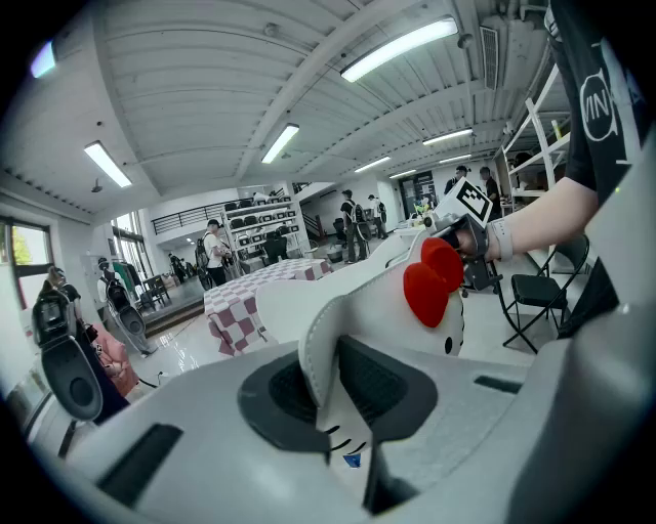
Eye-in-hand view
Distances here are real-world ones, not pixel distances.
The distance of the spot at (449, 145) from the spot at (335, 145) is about 4.10 m.
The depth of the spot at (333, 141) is 3.19 m.
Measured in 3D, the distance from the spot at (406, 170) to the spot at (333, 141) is 3.68 m.
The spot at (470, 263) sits 0.19 m from the camera.
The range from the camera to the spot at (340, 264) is 4.00 m.
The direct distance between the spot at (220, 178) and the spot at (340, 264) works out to 3.94 m.
